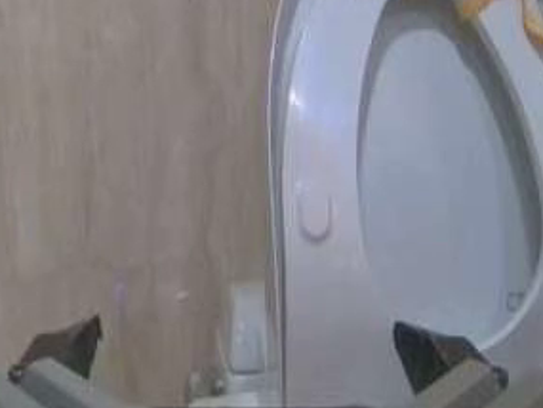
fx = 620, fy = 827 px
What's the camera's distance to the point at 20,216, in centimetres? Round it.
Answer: 91 cm
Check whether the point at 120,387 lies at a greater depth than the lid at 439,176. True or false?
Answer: true
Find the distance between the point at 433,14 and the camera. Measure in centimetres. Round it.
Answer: 72 cm
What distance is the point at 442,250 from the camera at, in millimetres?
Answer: 736 mm
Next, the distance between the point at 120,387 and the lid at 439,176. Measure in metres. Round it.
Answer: 0.54 m
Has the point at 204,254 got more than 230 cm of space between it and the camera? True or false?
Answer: false
